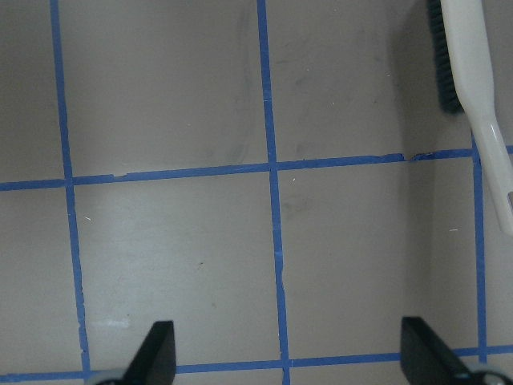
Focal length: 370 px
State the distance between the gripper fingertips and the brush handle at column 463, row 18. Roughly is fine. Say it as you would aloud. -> three hundred seventy-three millimetres
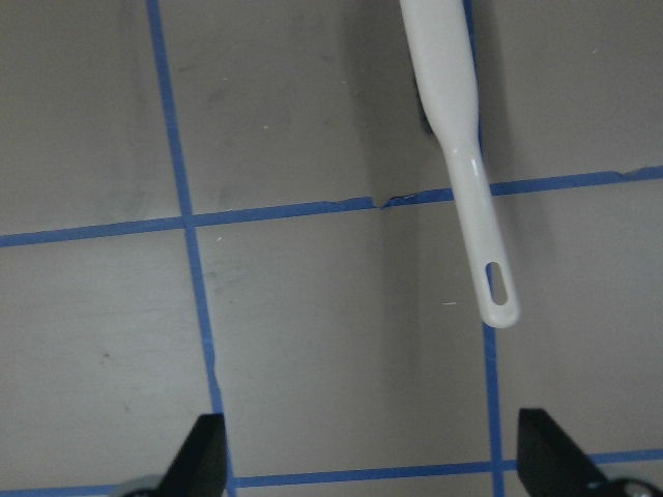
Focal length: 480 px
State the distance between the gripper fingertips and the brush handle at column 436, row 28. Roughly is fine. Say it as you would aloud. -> two hundred fifty-four millimetres
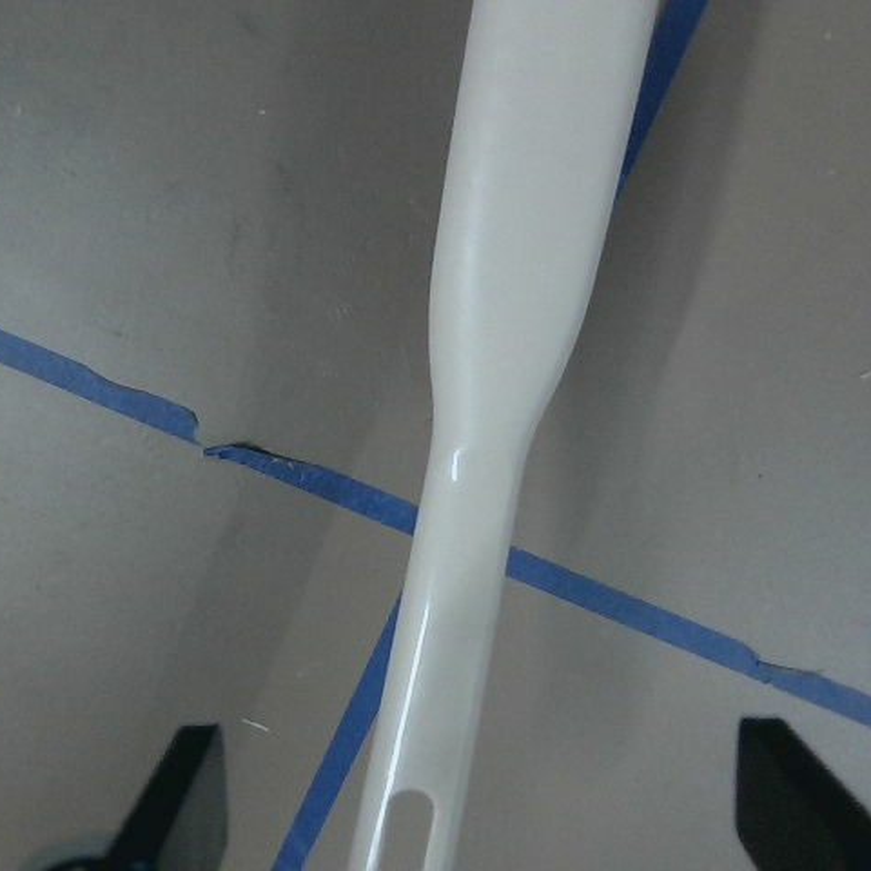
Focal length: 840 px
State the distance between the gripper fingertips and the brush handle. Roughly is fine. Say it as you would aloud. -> one hundred thirty-nine millimetres
